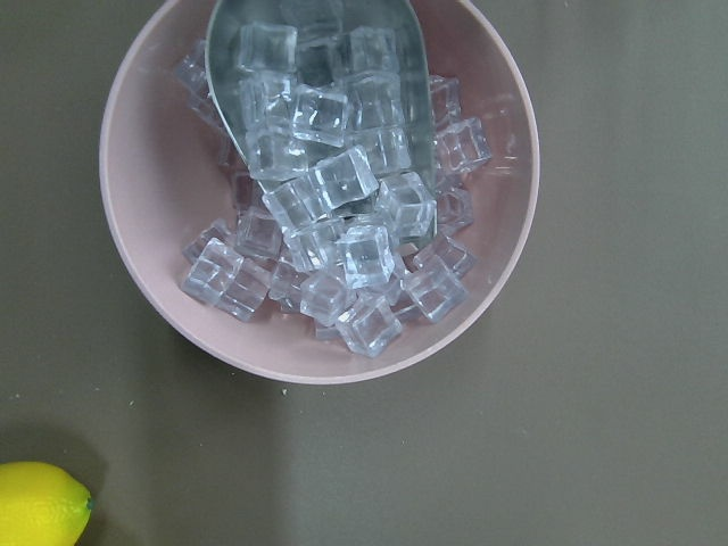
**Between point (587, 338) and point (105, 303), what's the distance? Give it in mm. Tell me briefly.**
About 313 millimeters apart.

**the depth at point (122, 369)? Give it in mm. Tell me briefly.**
I'd say 339 millimeters.

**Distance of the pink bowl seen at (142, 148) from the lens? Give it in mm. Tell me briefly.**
I'd estimate 259 millimeters.

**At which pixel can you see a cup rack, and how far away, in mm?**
The camera can't see the cup rack from here.

